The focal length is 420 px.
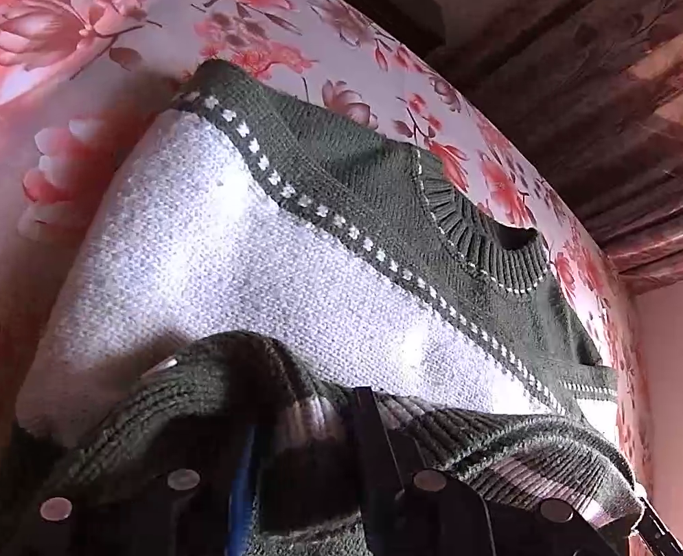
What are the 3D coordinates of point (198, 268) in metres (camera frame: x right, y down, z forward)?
(-0.048, -0.003, 0.136)

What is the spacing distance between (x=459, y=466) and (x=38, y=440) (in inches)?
4.90

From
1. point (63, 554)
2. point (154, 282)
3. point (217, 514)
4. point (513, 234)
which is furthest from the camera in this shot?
point (513, 234)

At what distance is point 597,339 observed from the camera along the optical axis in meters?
0.42

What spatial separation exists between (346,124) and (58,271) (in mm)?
169

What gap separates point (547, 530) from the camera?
0.213ft

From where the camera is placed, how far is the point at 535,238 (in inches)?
12.15

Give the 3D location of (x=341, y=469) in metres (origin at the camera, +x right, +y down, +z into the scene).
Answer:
(0.001, 0.051, 0.106)

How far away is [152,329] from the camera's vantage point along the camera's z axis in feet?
0.39

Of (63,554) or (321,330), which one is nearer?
(63,554)

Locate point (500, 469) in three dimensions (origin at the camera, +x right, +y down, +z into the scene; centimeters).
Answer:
(5.6, 6.5, 12.7)

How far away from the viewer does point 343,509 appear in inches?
4.07

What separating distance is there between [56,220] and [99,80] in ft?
0.25

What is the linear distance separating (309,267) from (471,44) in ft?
5.10

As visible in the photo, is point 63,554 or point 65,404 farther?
point 65,404

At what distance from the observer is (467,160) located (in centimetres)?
34.8

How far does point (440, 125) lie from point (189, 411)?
0.32 metres

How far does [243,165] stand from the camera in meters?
0.16

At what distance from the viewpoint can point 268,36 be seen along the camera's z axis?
9.62 inches

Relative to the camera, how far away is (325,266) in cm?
17.3

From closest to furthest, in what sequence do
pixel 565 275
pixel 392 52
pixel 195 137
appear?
pixel 195 137, pixel 392 52, pixel 565 275

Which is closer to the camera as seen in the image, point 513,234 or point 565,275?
point 513,234
